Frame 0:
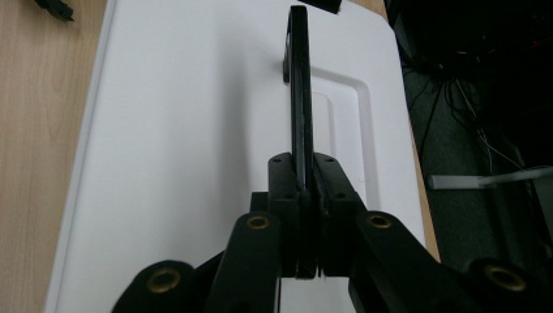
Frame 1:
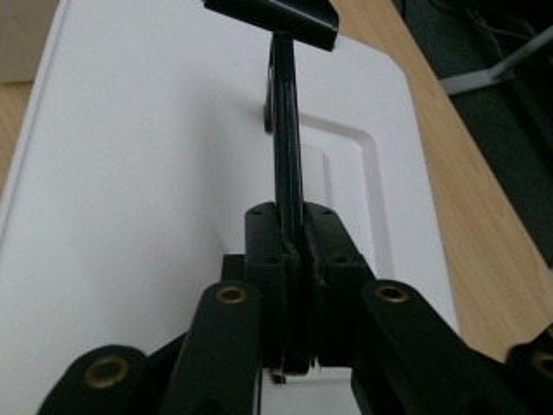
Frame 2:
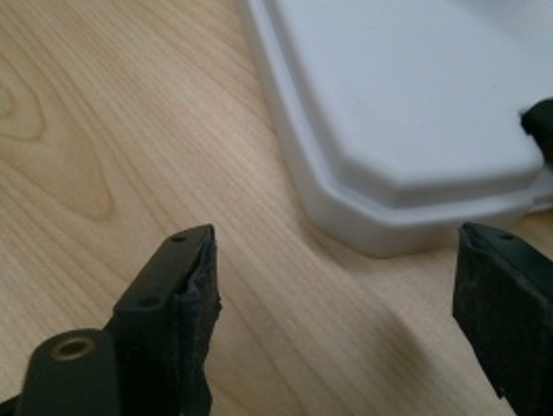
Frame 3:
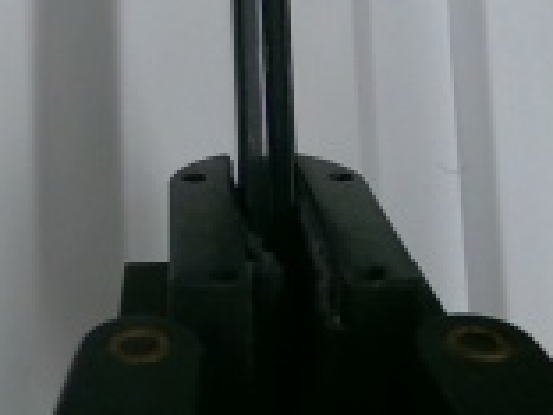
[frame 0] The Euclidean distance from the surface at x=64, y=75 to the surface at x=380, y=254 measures 1.1 feet.
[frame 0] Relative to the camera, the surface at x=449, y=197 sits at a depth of 4.6 feet.
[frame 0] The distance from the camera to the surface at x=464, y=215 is 4.6 feet.
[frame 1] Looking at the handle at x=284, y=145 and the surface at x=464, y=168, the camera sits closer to the handle at x=284, y=145.
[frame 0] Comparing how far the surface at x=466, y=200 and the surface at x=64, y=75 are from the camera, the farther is the surface at x=466, y=200.
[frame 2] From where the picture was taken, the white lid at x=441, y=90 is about 0.4 feet away.
